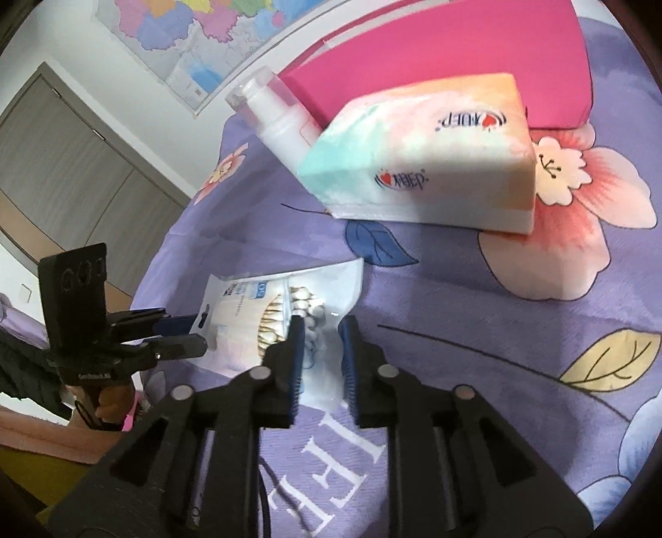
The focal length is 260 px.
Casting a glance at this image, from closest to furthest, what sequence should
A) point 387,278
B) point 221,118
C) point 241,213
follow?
point 387,278
point 241,213
point 221,118

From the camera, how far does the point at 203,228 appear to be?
0.358m

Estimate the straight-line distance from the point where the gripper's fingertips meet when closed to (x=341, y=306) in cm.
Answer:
2.1

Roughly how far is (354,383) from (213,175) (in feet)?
1.841

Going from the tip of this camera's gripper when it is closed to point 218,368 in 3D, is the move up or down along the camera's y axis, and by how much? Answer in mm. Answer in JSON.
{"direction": "down", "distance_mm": 42}

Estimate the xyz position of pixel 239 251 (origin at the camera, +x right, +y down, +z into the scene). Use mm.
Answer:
(-84, -12, 255)

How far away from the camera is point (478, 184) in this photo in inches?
3.53

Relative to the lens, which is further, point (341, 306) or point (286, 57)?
point (286, 57)

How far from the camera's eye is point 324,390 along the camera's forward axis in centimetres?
11.9

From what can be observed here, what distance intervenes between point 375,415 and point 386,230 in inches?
4.28

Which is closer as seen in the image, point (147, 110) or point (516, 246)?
point (516, 246)

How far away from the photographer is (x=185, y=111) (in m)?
0.657

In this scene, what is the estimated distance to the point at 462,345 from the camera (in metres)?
0.097

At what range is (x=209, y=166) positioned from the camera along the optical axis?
38.79 inches

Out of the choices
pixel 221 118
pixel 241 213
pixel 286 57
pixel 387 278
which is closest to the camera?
pixel 387 278

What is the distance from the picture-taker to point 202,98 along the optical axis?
56.8 centimetres

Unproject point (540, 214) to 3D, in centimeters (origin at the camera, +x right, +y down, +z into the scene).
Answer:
(11.3, -2.5, 9.6)

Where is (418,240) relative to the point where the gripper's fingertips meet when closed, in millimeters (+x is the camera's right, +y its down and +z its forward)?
(51, -49, 4)

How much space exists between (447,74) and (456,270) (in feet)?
0.407

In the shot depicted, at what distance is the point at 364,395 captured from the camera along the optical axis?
0.234 feet

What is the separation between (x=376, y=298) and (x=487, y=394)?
7.7 cm

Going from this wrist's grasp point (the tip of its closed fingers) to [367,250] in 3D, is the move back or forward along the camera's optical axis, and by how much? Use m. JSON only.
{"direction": "forward", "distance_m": 0.025}

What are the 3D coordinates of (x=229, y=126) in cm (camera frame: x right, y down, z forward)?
(-24.0, -35.7, 57.3)

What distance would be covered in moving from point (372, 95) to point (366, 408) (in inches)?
6.87

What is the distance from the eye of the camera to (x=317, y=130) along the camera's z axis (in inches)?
7.37

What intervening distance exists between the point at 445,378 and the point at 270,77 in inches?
8.77

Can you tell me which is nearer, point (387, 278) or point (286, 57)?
point (387, 278)
